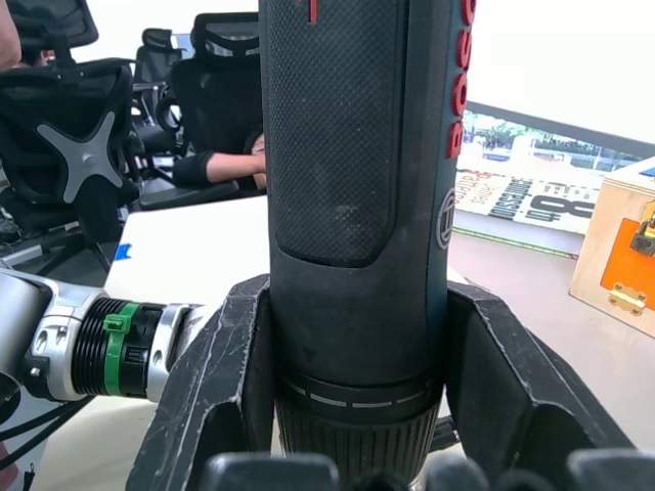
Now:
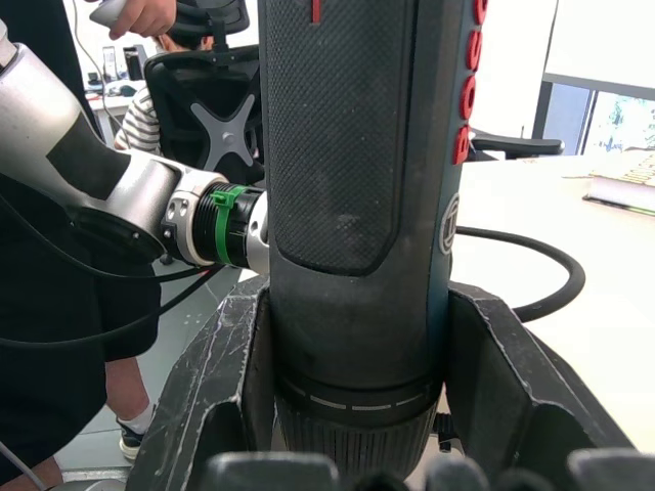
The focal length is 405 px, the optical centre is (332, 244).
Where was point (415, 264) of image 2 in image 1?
on the gripper
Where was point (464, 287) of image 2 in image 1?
on the gripper
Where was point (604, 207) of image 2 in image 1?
hidden
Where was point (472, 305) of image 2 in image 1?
on the gripper
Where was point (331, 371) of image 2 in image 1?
on the gripper
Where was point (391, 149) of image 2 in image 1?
on the gripper
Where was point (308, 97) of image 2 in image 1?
on the gripper
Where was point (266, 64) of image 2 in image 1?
on the gripper
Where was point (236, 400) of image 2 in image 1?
on the gripper
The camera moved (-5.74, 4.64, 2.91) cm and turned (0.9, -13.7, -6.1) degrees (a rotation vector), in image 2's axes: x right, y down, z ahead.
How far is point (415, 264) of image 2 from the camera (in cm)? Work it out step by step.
In image 1: it moves with the camera, so can't triangulate
Depth by eye ≈ 6.7 cm
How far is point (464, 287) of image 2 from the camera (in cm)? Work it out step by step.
In image 1: it moves with the camera, so can't triangulate
Depth by eye ≈ 8.5 cm
